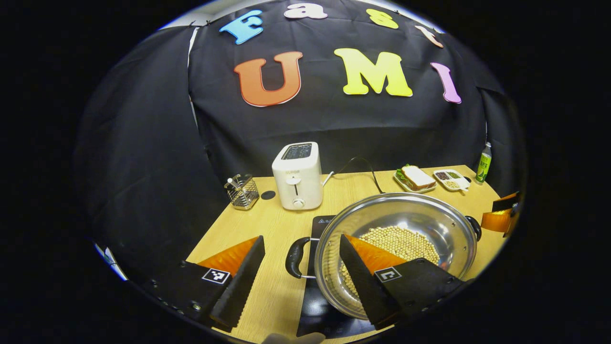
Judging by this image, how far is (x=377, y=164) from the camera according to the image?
64.5 centimetres

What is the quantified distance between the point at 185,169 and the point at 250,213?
16.33 inches

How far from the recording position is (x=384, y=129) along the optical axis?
573 mm

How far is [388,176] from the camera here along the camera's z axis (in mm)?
532

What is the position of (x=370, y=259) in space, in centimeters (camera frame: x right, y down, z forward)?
(5.0, 7.4, 9.2)

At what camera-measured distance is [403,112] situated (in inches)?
20.73

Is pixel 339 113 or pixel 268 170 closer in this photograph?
pixel 339 113

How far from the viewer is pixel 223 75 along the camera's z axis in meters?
0.496

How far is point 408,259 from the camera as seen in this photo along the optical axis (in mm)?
174

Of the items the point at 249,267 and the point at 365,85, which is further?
the point at 365,85

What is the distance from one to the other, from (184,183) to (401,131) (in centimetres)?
100.9

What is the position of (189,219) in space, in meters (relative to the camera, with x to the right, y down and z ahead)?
(-0.539, 0.239, 0.538)

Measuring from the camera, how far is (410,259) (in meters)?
0.172

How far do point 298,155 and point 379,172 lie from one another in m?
0.361

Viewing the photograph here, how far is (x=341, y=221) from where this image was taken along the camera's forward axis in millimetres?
225

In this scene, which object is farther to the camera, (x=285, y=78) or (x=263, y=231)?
(x=285, y=78)

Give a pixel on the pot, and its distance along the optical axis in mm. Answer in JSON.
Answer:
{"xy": [396, 248], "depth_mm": 204}

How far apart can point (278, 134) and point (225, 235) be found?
484 millimetres
